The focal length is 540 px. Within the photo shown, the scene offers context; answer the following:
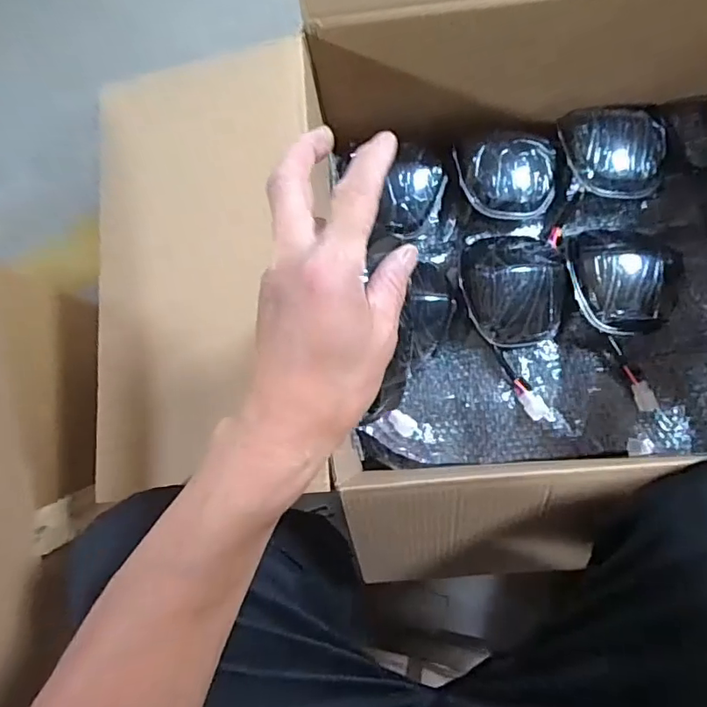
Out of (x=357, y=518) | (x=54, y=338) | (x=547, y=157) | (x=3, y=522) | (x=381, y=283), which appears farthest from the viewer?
(x=54, y=338)

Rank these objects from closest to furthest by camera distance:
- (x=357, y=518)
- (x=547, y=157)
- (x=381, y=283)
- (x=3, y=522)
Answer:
(x=381, y=283) → (x=357, y=518) → (x=3, y=522) → (x=547, y=157)

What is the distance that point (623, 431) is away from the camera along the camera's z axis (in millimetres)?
596

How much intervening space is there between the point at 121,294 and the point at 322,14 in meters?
0.319

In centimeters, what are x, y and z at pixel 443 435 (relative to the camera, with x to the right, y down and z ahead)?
(10.2, 9.3, 60.7)

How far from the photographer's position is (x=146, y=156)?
0.489 metres

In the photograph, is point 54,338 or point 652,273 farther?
point 54,338

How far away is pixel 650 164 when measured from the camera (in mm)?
609

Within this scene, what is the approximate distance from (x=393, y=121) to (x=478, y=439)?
0.379m

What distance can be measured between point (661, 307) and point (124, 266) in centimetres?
56.9

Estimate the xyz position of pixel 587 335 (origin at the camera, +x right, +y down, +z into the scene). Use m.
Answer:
(0.269, -0.020, 0.620)

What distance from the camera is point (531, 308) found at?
0.592m

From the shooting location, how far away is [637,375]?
1.930 ft

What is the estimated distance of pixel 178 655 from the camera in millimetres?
269

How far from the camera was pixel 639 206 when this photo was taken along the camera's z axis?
2.084 ft

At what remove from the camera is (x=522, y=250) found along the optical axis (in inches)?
23.92

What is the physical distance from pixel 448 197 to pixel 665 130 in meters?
0.249

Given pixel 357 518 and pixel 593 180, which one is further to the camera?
pixel 593 180

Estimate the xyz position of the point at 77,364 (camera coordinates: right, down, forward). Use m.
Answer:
(-0.389, 0.016, 0.754)

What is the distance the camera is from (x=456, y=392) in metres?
0.617

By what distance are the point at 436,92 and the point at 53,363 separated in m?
0.579

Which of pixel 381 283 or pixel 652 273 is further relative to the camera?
pixel 652 273

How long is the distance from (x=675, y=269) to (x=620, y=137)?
6.28 inches
